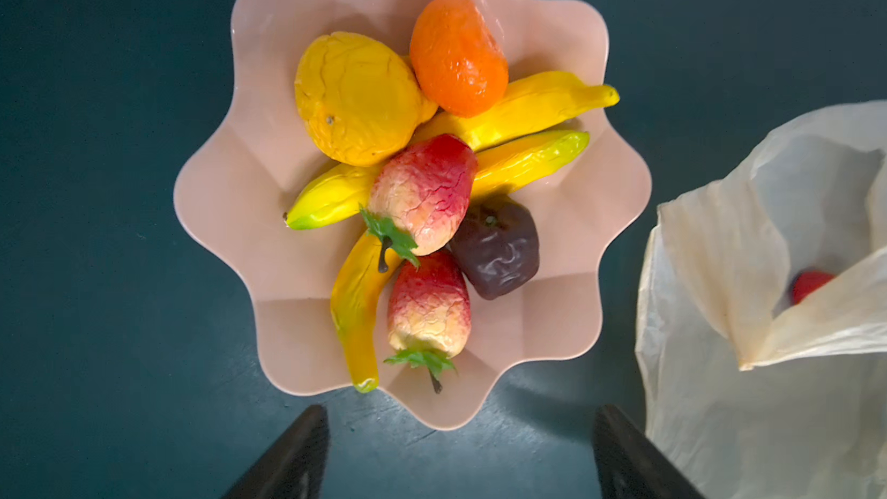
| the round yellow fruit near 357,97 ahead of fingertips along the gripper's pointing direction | 11.6 centimetres |
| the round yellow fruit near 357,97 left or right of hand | left |
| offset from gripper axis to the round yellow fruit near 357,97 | 5.0 centimetres left / 6.4 centimetres up |
